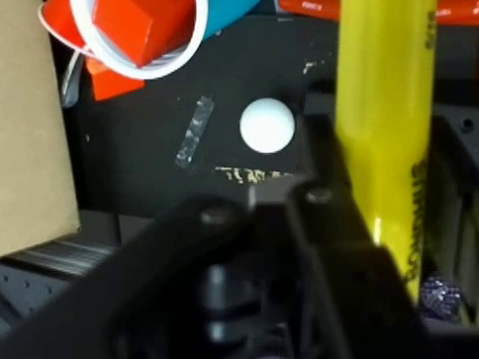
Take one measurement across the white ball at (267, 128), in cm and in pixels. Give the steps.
Actual size ≈ 4.0 cm
Opposite edges: (267, 98), (267, 153)
Apparent size = 153 − 98 = 55 px
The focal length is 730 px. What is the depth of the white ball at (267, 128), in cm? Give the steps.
Distance = focal length × actual size / apparent size = 730 × 4.0 / 55 = 53.1 cm
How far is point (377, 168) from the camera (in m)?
0.148
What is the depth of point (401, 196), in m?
0.148
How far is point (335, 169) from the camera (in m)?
0.139
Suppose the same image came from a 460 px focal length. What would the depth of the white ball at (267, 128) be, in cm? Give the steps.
Distance = focal length × actual size / apparent size = 460 × 4.0 / 55 = 33.5 cm
